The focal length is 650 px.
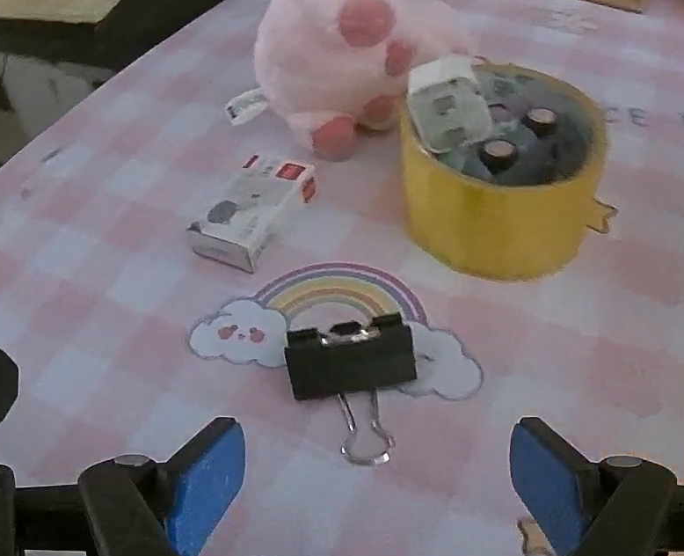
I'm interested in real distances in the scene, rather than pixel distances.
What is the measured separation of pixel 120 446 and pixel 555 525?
0.155 meters

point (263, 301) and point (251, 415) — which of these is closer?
point (251, 415)

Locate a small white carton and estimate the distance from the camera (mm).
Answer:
(251,208), 263 mm

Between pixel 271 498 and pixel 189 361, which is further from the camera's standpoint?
pixel 189 361

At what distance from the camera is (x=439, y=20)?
0.282m

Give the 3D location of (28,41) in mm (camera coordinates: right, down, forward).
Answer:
(-270, -200, 492)

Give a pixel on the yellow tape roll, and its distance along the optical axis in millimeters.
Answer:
(502, 208), 221 millimeters

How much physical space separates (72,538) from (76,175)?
274 millimetres

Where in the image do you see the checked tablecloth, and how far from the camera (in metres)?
(89,324), 0.249 metres

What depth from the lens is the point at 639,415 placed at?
0.198 m

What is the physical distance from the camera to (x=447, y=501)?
18.8 centimetres

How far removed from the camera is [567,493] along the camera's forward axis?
10.1 centimetres

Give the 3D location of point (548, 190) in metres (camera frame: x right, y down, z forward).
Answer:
(0.070, -0.030, 0.216)

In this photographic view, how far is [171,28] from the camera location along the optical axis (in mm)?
436

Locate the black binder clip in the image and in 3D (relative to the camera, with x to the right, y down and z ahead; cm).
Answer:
[351, 362], at (0.3, 2.7, 21.1)

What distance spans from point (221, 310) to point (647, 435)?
0.524 feet

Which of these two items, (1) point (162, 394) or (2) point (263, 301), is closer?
(1) point (162, 394)

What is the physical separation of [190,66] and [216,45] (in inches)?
1.10

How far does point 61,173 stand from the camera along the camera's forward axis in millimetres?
323

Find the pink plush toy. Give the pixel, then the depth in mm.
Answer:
(331, 45), 263 mm

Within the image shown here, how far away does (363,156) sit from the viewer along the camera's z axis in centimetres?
30.2

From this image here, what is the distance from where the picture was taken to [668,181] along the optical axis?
0.273 m
